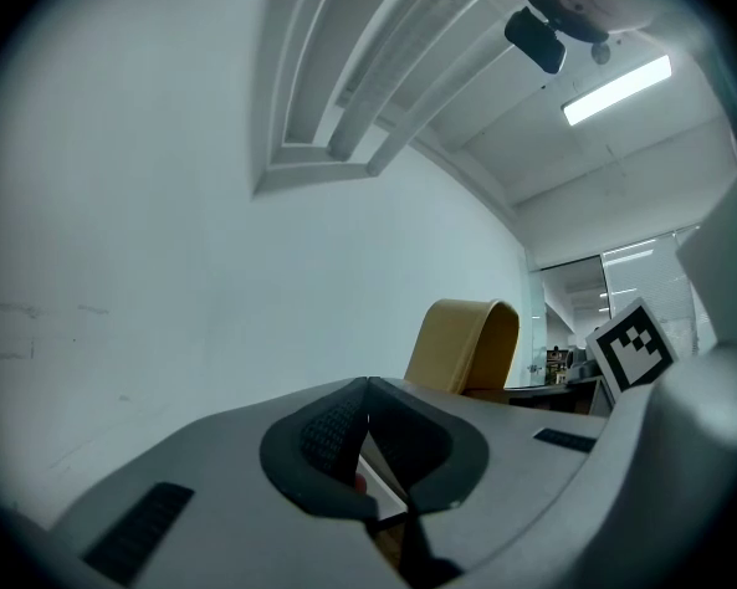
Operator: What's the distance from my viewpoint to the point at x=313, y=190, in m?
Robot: about 0.806 meters
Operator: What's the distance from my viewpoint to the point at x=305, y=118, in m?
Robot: about 0.676 meters
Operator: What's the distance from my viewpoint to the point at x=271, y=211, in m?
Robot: about 0.703 meters
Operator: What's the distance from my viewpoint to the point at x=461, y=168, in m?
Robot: about 1.849 meters
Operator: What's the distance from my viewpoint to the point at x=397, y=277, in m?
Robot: about 0.966 meters
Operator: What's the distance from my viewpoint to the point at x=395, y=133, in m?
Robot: about 0.733 meters
